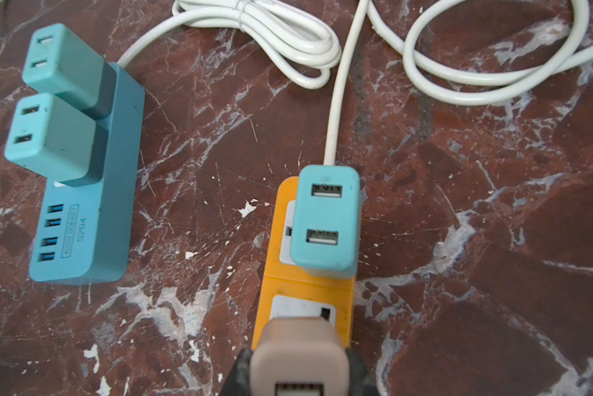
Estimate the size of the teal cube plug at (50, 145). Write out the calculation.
Real size ≈ 4.5 cm
Edges: (42, 175), (64, 101)
Apparent size = sqrt((64 - 42)^2 + (175 - 101)^2) = 77 px
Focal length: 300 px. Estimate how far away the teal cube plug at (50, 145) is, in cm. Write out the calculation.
Depth = focal length * real size / apparent size = 300 * 4.5 / 77 = 17.5 cm
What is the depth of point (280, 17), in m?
0.23
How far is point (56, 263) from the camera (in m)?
0.20
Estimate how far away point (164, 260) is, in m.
0.21
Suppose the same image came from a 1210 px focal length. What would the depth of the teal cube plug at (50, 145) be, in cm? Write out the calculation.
Depth = focal length * real size / apparent size = 1210 * 4.5 / 77 = 70.7 cm
